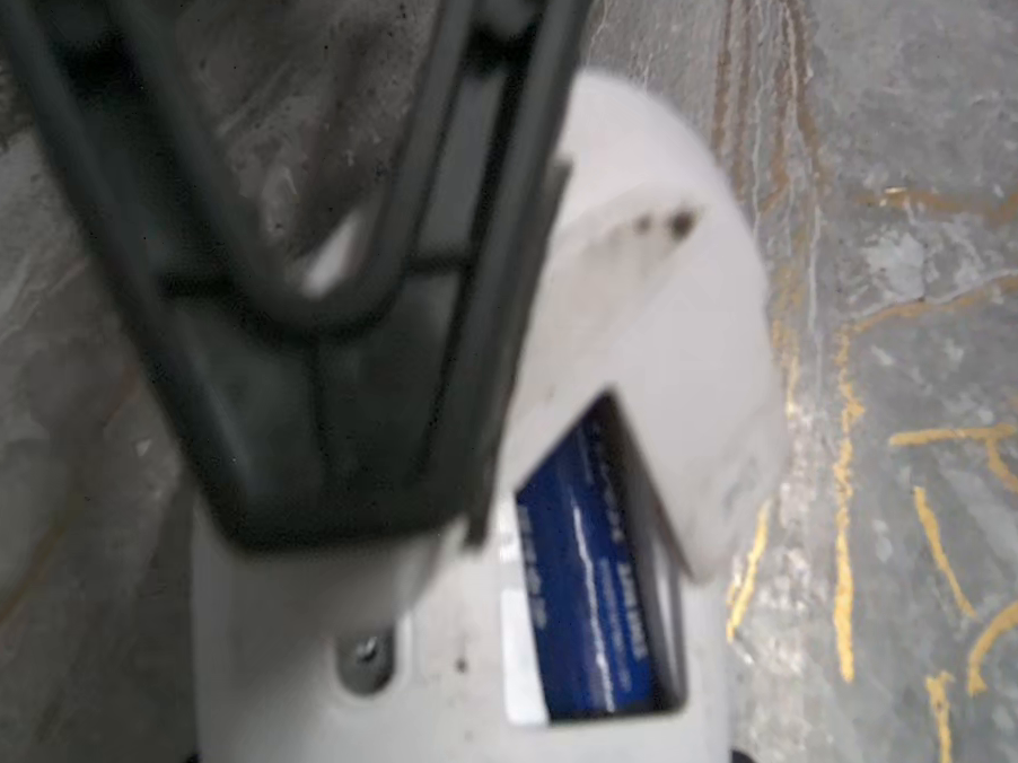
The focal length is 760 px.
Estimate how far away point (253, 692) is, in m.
0.074
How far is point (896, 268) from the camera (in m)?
0.131
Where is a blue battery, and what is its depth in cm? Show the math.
Pixel: (579, 559)
Edges: (526, 574), (633, 556)
Apparent span = √((633 - 526)² + (574 - 556)²) = 109 px
Actual span ≈ 1.2 cm
Depth = focal length · actual span / apparent span = 760 · 1.2 / 109 = 8.4 cm
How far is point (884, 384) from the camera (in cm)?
12.3
